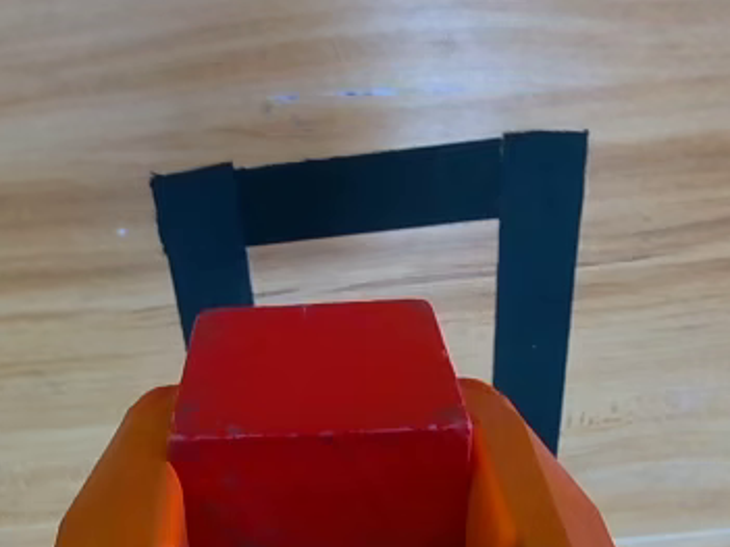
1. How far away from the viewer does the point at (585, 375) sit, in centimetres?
22.9cm.
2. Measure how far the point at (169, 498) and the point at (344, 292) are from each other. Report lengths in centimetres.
10.8cm.
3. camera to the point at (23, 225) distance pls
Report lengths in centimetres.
19.4cm.
